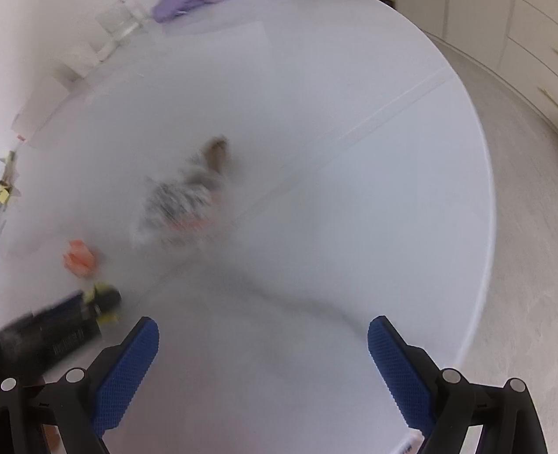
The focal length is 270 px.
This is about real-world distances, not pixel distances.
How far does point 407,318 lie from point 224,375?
0.438 feet

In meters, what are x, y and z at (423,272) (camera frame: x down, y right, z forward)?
(0.029, 0.099, 0.164)

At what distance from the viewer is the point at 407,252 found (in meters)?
0.171

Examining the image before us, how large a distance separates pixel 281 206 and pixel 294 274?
0.179 ft

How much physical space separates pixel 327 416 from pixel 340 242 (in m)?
0.120

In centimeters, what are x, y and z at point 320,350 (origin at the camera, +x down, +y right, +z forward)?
(8.0, 2.8, 16.2)

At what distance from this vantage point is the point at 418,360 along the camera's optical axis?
0.074m

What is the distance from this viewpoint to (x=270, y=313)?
0.588 feet

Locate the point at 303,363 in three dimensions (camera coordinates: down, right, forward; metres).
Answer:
(0.089, 0.017, 0.161)

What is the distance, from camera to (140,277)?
217 mm

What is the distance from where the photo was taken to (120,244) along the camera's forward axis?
0.238 m

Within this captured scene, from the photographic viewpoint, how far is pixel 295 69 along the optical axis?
269 mm

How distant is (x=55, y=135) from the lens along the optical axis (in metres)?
0.418

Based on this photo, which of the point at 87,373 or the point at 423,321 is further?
the point at 423,321

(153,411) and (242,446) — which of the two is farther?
(153,411)

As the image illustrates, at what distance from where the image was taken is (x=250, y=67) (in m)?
0.290

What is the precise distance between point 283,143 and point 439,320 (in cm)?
18.8

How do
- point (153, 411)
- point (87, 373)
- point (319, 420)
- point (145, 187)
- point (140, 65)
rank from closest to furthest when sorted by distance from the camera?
point (87, 373)
point (319, 420)
point (153, 411)
point (145, 187)
point (140, 65)

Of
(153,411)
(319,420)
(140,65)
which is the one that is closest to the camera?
(319,420)

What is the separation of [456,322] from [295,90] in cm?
25.1

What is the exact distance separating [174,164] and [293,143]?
0.403ft

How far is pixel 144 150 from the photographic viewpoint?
28.1cm
